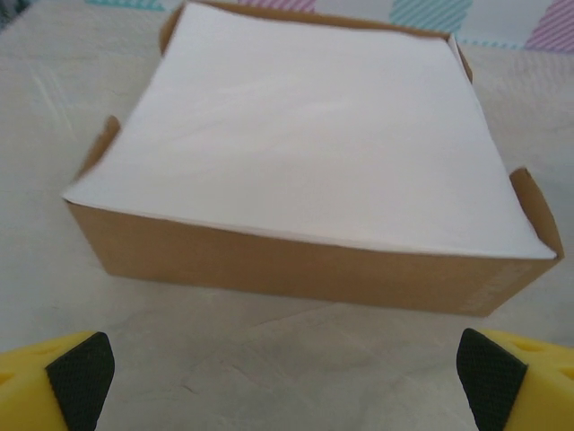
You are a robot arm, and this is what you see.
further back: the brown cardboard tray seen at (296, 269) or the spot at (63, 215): the spot at (63, 215)
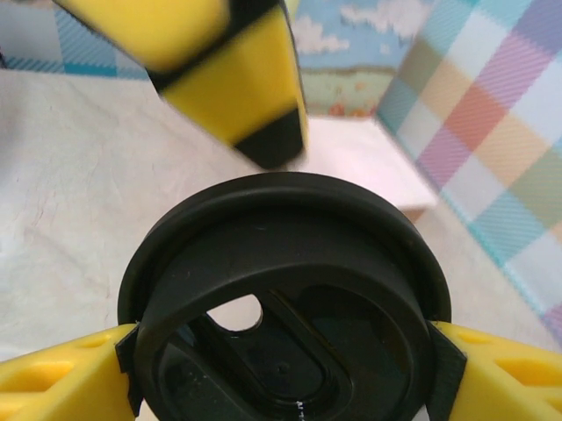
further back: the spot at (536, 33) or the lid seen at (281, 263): the spot at (536, 33)
